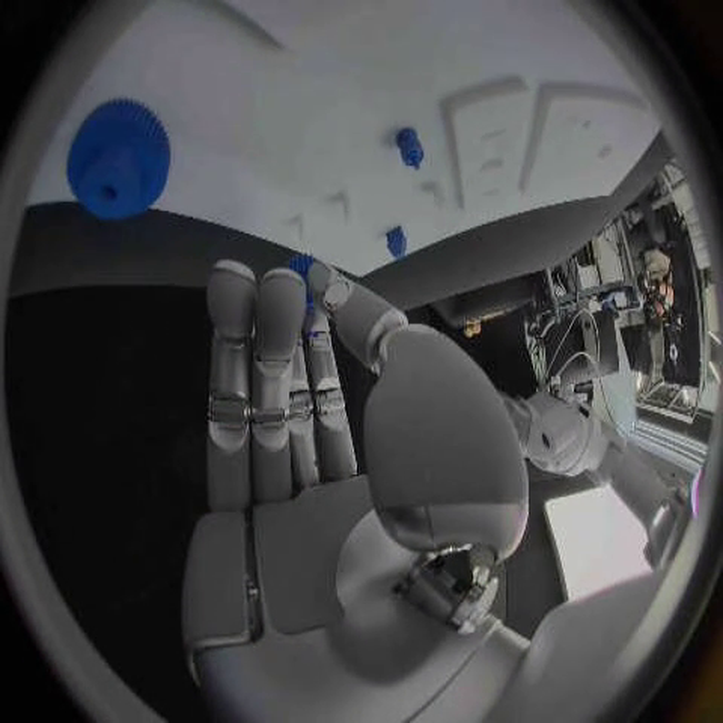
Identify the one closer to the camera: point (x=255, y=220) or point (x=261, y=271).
point (x=255, y=220)
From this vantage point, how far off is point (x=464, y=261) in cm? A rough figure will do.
33 cm
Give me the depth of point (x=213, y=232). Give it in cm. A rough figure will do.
13 cm
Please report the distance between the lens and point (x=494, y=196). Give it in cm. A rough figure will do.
14 cm
